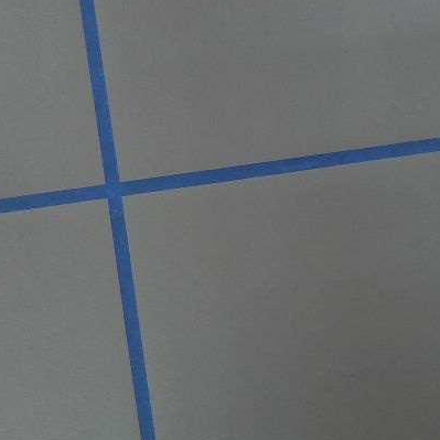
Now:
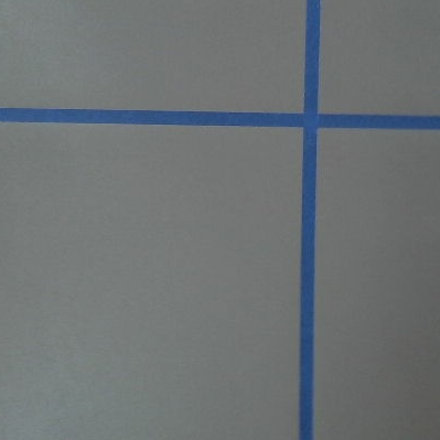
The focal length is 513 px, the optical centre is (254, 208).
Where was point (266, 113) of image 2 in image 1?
[67, 189]
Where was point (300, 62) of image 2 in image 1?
[93, 133]
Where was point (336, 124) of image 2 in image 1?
[140, 189]
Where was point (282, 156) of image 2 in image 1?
[91, 230]
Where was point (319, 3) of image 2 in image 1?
[102, 73]
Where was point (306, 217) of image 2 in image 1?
[125, 288]
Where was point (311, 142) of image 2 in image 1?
[117, 212]
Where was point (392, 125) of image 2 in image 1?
[195, 181]
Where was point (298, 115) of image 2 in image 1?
[100, 187]
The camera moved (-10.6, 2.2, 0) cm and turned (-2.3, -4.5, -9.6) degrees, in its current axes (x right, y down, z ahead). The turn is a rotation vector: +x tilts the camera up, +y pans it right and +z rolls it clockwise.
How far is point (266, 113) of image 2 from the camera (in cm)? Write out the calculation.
Match in image 1: (67, 189)
Lens distortion: small
Corrected for the turn = (67, 189) rotated by (2.3, 4.5, 9.6) degrees = (118, 142)
Parallax in x = 118 - 266 = -148 px
Pixels from centre = 118 - 254 = -136 px
Depth = (focal length · move right - pixels from centre · move ahead) / parallax = (513 · (-10.6) - (-136) · 0) / (-148) = (-5437.8 - 0) / (-148) = -5437.8 / (-148) = 36.7 cm
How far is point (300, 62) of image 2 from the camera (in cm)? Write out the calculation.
Match in image 1: (93, 133)
Lens distortion: small
Corrected for the turn = (93, 133) rotated by (2.3, 4.5, 9.6) degrees = (151, 91)
Parallax in x = 151 - 300 = -149 px
Pixels from centre = 151 - 254 = -103 px
Depth = (focal length · move right - pixels from centre · move ahead) / parallax = (513 · (-10.6) - (-103) · 0) / (-149) = (-5437.8 - 0) / (-149) = -5437.8 / (-149) = 36.5 cm
